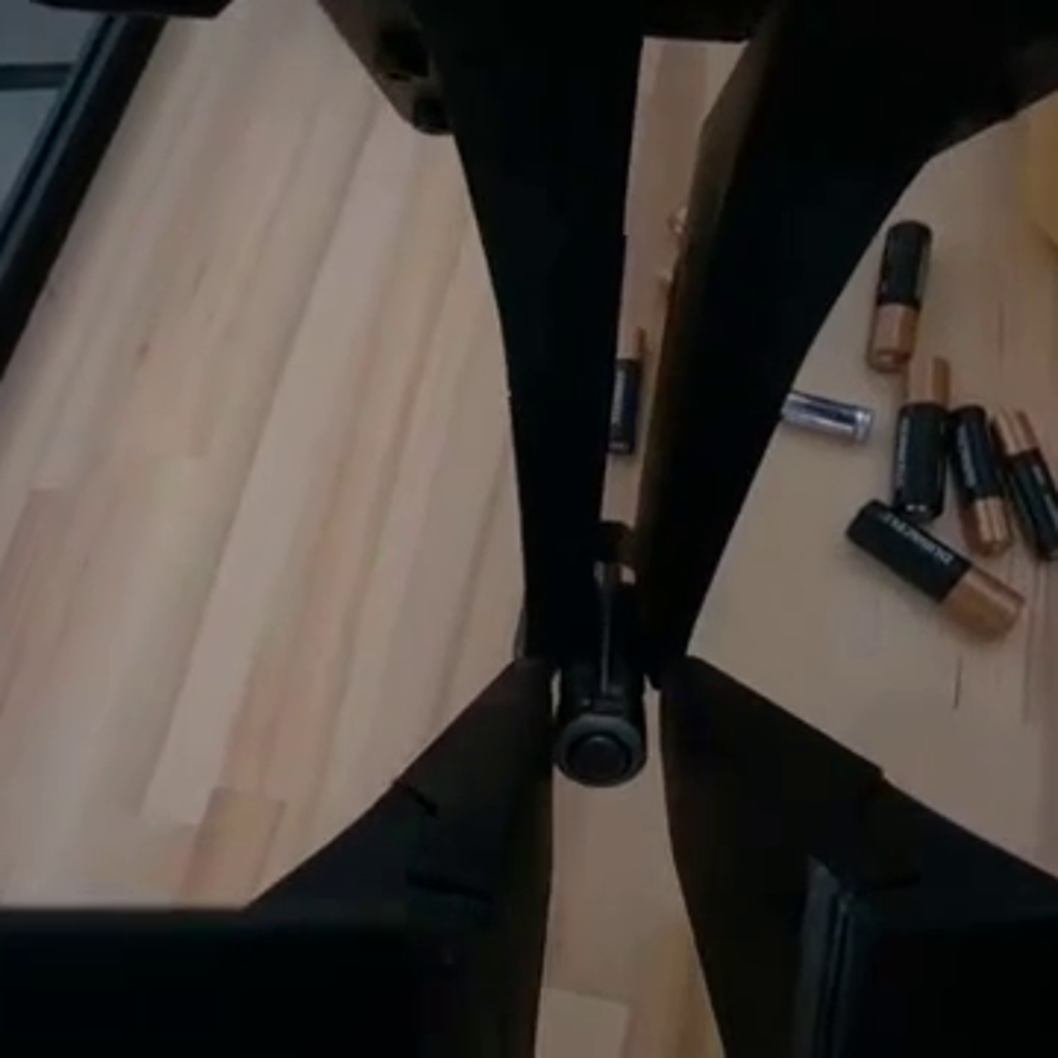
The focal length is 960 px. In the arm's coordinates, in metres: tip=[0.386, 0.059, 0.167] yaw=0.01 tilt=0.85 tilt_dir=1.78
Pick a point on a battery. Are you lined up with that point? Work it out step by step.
Battery: at (595, 721)
Going straight down, the gripper lands at: (594, 703)
Offset right in the image ≈ 0.001 m
Offset up in the image ≈ -0.004 m
Image right, in the arm's axes = (cos(yaw), sin(yaw)) = (cos(0.01), sin(0.01)) = (1.000, 0.010)
Image up, in the arm's axes = (-sin(yaw), cos(yaw)) = (-0.010, 1.000)
Move = offset right × image right + offset up × image up = 0.001 × (1.000, 0.010) + (-0.004) × (-0.010, 1.000) = (0.001, -0.004) m
New position = tip + move = (0.386, 0.059) + (0.001, -0.004) = (0.387, 0.055) m
Length of the move = √(0.001² + (-0.004)²) = 0.004 m
Lined up (within 0.02 m)? 0.004 < 0.02, so yes
